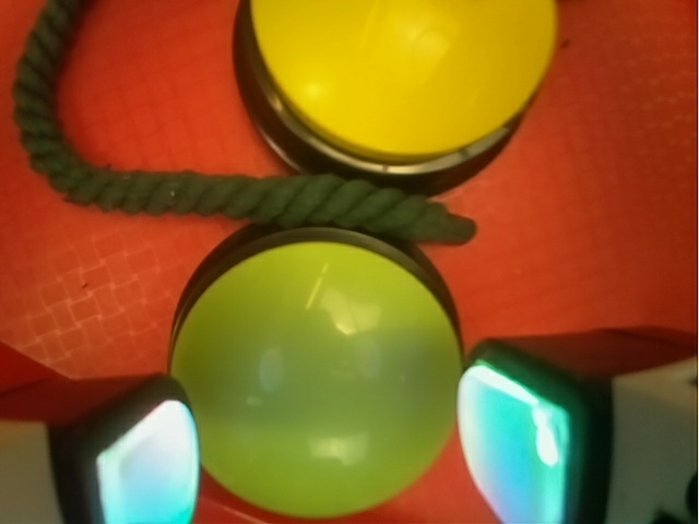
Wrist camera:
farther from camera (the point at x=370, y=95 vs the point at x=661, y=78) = the point at x=661, y=78
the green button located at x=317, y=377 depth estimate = 82 millimeters
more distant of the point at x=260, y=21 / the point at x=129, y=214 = the point at x=129, y=214
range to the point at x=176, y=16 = 104 millimeters
